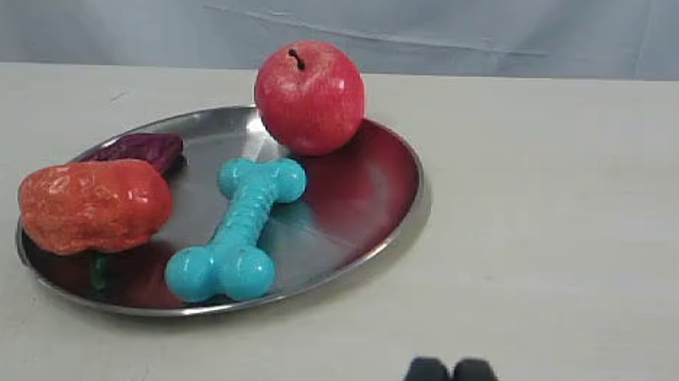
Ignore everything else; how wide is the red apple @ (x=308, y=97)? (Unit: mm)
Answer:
80 millimeters
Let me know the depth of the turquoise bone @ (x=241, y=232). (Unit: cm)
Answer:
43.4 centimeters
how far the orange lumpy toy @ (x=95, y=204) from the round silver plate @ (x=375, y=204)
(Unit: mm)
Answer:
174 millimeters
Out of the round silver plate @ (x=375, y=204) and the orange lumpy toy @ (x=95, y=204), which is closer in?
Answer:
The orange lumpy toy
